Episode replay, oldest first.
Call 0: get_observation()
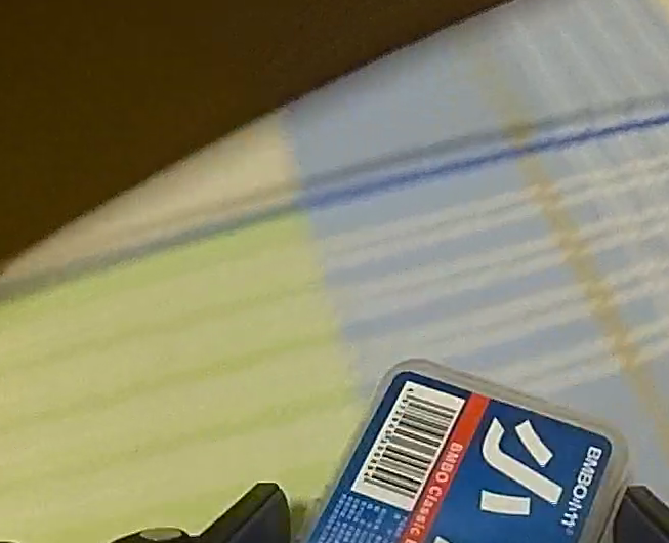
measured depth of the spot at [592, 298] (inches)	7.7
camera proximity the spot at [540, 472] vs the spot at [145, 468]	spot at [540, 472]
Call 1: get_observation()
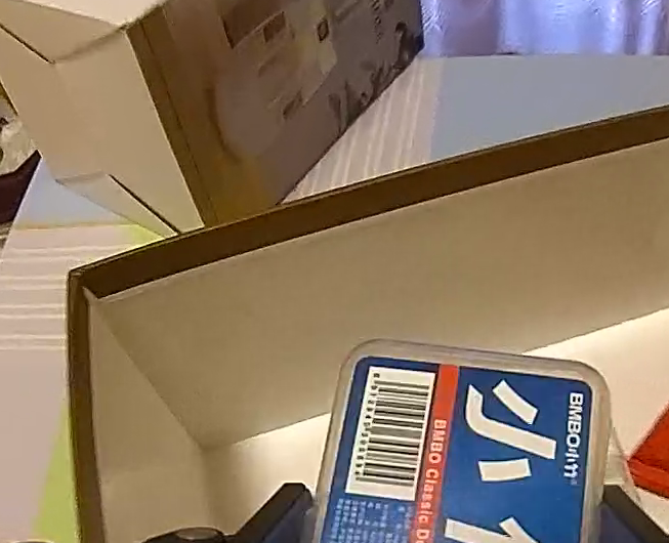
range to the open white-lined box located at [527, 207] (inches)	8.8
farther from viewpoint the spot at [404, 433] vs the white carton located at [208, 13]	white carton located at [208, 13]
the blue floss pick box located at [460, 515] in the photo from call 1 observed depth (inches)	5.1
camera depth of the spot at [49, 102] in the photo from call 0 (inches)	7.4
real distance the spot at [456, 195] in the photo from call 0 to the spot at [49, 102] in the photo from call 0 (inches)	4.6
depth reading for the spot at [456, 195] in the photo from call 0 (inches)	8.6
